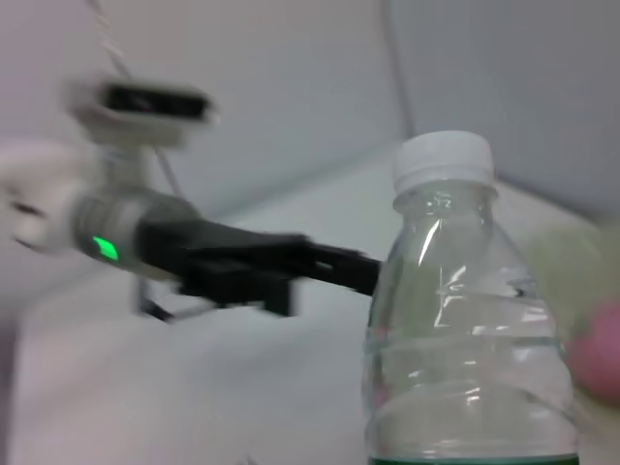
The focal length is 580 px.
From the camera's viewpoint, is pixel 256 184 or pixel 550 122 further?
pixel 256 184

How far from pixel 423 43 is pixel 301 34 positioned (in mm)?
161

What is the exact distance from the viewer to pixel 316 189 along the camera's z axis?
34.63 inches

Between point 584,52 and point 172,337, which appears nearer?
point 584,52

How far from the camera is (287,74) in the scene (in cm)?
79.8

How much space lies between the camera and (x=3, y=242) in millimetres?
722

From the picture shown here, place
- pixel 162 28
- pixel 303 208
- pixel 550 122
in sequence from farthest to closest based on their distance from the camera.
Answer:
pixel 303 208 > pixel 162 28 > pixel 550 122

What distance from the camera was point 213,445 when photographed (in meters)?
0.478

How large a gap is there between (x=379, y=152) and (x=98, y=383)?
0.509m

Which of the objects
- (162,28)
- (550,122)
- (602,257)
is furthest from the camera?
(162,28)

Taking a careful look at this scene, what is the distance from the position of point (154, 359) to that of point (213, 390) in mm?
99

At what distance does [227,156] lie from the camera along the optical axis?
2.673 ft

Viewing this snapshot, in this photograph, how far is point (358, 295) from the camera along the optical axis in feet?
2.008

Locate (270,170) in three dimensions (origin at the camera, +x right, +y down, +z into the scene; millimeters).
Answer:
(-66, -91, 844)

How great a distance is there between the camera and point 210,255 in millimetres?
357

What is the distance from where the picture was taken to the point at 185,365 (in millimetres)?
582

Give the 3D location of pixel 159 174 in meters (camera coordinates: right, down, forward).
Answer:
(-0.209, -0.079, 0.782)

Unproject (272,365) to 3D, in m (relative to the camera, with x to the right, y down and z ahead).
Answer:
(-0.041, 0.123, 0.548)

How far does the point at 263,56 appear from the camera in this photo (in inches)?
30.65

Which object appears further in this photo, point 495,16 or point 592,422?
point 495,16

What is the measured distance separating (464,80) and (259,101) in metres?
0.271

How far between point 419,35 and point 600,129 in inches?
11.66

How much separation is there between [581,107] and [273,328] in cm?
36.8
